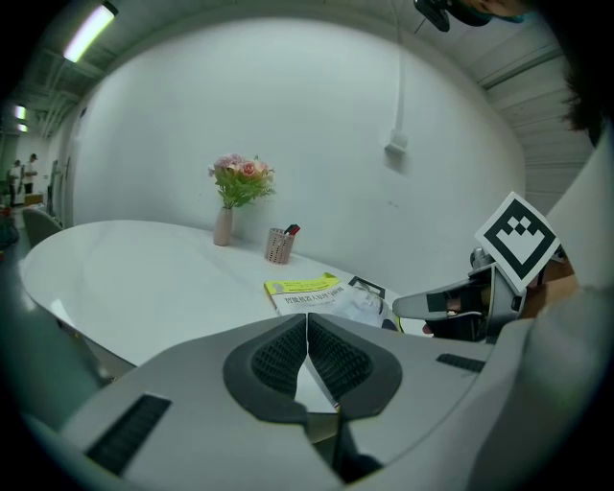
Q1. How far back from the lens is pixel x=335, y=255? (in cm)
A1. 61.0 cm

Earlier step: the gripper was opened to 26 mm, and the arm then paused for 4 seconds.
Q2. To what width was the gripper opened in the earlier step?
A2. 26 mm

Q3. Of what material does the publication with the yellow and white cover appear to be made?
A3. It appears to be made of paper.

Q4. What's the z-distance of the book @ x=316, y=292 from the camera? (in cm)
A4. 31.7 cm

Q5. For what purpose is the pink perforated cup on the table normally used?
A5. It is normally used to hold pens and similar stationery.

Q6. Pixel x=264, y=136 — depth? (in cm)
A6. 49.3 cm

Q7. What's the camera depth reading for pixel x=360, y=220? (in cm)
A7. 58.4 cm

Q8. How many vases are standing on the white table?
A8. There is one vase on the table.

